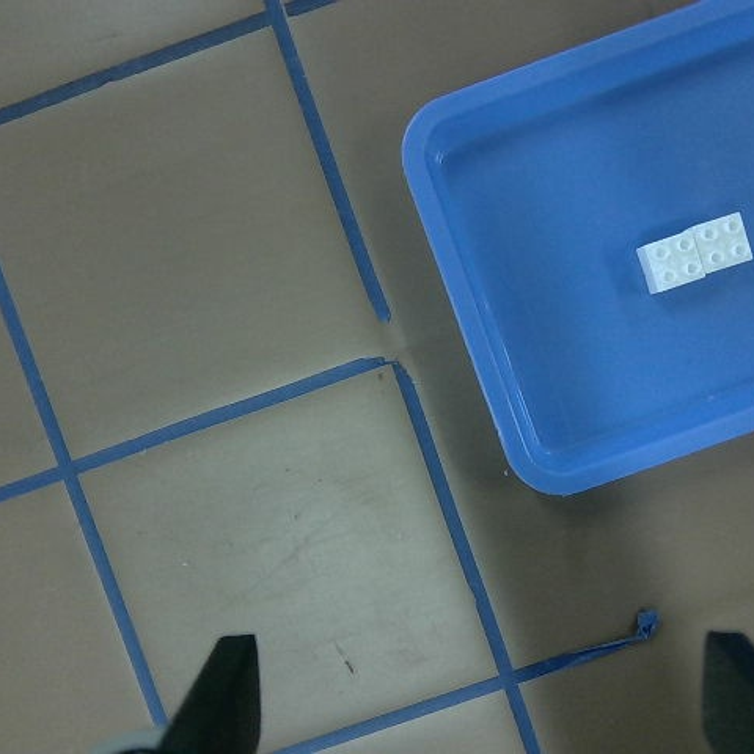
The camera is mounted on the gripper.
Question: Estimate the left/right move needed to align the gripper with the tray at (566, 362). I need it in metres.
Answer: From here, 0.079 meters to the right.

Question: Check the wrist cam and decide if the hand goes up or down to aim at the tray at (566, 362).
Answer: It has to go up to point at the tray at (566, 362).

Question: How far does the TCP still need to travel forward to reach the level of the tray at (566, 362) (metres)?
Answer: About 0.342 meters, forward only.

